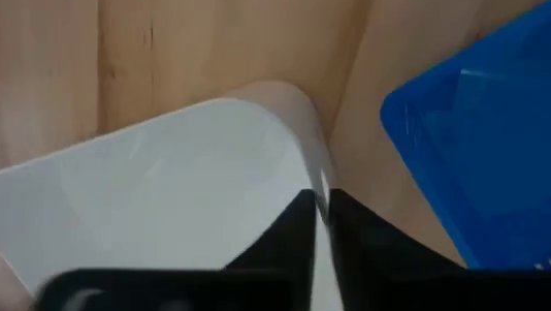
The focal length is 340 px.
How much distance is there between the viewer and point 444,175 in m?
0.181

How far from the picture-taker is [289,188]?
0.645ft

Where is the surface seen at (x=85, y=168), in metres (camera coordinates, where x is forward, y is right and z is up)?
(0.221, -0.122, -0.009)

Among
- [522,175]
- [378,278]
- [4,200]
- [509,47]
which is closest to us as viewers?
[378,278]

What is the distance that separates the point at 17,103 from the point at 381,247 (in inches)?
9.41

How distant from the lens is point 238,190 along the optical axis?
0.205 meters

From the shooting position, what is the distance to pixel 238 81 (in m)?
0.182

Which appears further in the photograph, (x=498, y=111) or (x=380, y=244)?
(x=498, y=111)

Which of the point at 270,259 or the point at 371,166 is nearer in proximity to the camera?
the point at 270,259

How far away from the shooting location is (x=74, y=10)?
0.183 metres

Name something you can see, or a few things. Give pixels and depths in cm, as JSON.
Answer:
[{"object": "white basket", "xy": [169, 188], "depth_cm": 21.4}, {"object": "blue basket", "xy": [520, 136], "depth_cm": 16.6}]

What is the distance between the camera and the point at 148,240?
234 mm

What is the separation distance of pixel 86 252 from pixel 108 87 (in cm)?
12.8

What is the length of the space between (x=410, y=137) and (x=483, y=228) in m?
0.074

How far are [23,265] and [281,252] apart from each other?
0.945 feet

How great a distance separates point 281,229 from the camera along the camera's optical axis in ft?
0.247

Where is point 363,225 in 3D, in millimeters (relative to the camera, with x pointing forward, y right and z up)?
(78, 21, -16)

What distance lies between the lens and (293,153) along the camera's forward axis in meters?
0.187
